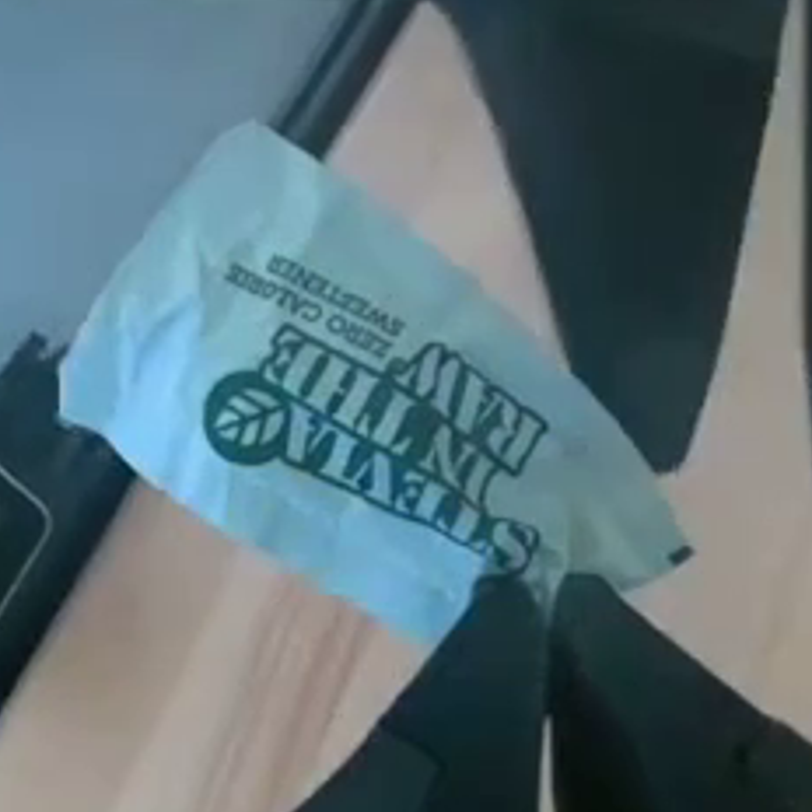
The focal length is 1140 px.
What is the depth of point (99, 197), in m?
1.654
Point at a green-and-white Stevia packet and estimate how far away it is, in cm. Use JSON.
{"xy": [302, 372], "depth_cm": 11.1}
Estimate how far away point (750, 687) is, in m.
0.261
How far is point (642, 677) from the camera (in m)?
0.084
